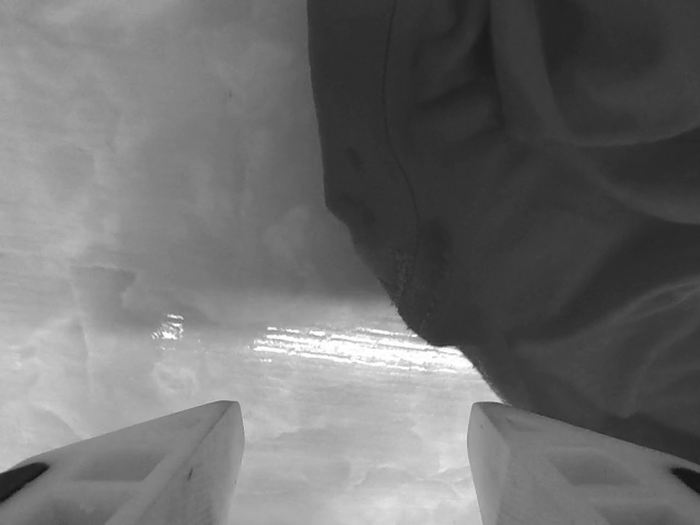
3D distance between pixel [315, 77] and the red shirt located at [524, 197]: 5.8 cm
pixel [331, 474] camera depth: 13.4 cm
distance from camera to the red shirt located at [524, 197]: 10.6 cm
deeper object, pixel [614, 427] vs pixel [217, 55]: pixel [614, 427]
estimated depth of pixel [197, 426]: 7.7 cm
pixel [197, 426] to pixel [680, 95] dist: 12.3 cm
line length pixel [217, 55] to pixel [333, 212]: 4.4 cm
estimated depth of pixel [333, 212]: 10.6 cm
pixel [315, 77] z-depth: 9.4 cm
